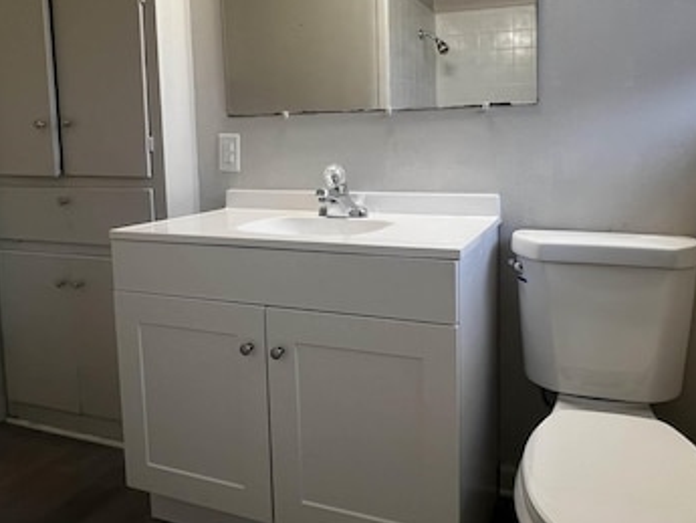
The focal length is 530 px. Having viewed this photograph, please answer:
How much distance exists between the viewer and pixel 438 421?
1124 mm

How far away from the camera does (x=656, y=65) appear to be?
117 centimetres

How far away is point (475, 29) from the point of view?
1324 mm

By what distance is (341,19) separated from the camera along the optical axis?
1492 millimetres

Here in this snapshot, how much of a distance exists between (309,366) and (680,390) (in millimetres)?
882

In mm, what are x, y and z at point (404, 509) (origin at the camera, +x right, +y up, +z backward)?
(133, -513, -1206)

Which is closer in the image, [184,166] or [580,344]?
[580,344]

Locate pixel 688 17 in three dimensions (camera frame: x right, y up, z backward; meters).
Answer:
(0.83, 0.59, -1.11)

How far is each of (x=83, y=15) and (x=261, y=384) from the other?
1.30 metres

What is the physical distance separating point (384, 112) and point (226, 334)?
0.73 meters

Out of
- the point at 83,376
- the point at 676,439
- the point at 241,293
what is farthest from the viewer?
the point at 83,376

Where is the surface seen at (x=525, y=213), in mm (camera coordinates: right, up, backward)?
(489, 137, -1382)

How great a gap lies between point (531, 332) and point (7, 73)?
74.5 inches

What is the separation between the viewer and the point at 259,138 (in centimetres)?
172

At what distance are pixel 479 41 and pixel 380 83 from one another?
0.31 m

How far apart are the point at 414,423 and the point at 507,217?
597 millimetres

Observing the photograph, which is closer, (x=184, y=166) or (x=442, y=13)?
(x=442, y=13)

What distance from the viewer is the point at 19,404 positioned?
7.26 ft

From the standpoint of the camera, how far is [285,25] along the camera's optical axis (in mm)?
1587

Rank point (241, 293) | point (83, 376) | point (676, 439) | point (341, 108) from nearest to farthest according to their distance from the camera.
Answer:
point (676, 439)
point (241, 293)
point (341, 108)
point (83, 376)

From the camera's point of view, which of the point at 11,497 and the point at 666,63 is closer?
the point at 666,63

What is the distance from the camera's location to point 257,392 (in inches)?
51.8

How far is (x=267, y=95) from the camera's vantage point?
1.66m
